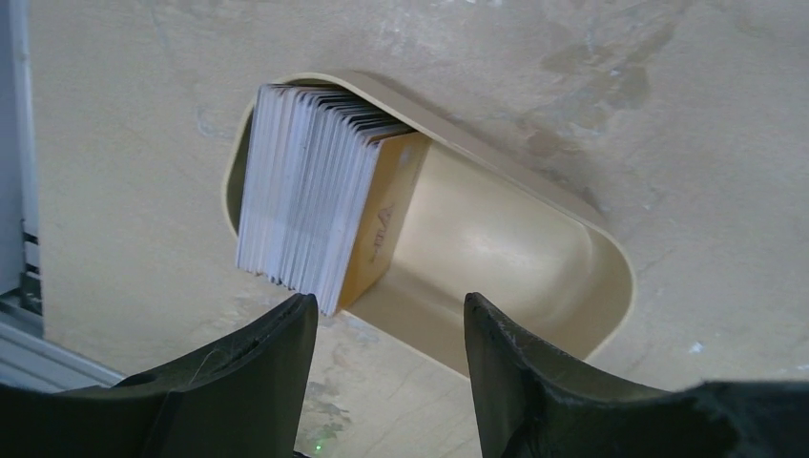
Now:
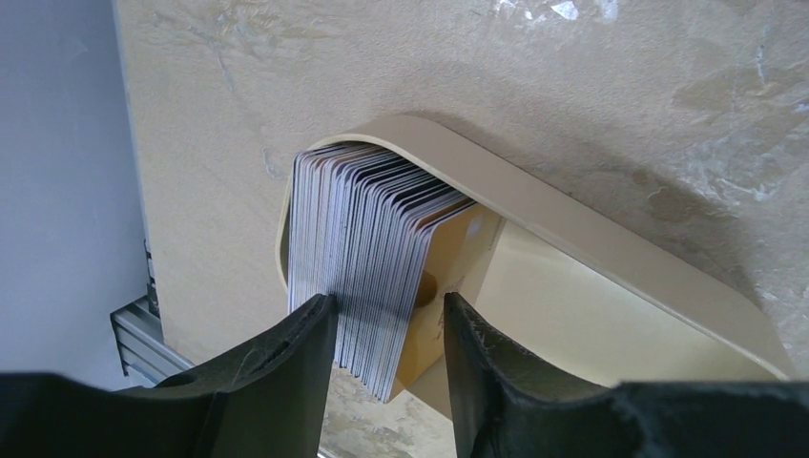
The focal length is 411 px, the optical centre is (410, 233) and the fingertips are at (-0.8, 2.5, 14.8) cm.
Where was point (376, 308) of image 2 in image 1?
[327, 222]
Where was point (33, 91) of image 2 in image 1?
out of view
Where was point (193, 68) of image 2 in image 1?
[118, 22]
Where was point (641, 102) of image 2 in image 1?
[520, 66]
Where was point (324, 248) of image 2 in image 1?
[282, 170]
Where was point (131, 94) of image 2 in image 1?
[31, 46]
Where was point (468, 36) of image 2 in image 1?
[395, 9]
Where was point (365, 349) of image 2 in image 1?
[315, 263]
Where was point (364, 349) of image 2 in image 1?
[314, 264]
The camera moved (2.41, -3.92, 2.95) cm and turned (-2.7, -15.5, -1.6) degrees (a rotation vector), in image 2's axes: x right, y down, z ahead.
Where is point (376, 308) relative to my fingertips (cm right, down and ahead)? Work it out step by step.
In image 1: (327, 222)
Lens distortion: small
Corrected for the turn = (327, 222) rotated by (2.7, 15.5, 1.6) degrees = (440, 202)
Parallax in y = 202 − 308 = -106 px
Pixels from centre = 202 − 233 = -31 px
Depth = (focal length × move down − pixels from centre × move ahead) ÷ parallax = (411 × (-3.92) − (-31) × 2.95) ÷ (-106) = (-1611.12 − (-91.45)) ÷ (-106) = -1519.67 ÷ (-106) = 14.3 cm
Right of the camera = (x − centre x) × depth ÷ focal length = (376 − 410) × 14.3 ÷ 411 = -1.2 cm
Down from the camera = (y − centre y) × depth ÷ focal length = (308 − 233) × 14.3 ÷ 411 = 2.6 cm
Offset = (right, down, depth) − fingertips = (-1.2, 2.6, 14.3) − (-0.8, 2.5, 14.8) = (-0.4, 0.1, -0.5) cm
Is that point where the fingertips would close? yes
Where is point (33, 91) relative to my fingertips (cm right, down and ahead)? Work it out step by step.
In image 1: out of view, so can't triangulate
Depth ≈ 24.3 cm
Right of the camera ≈ -22.6 cm
Down from the camera ≈ -8.5 cm
Offset = (right, down, depth) − fingertips = (-22.6, -8.5, 24.3) − (-0.8, 2.5, 14.8) = (-21.8, -11.0, 9.5) cm
Is that point where the fingertips would close? no
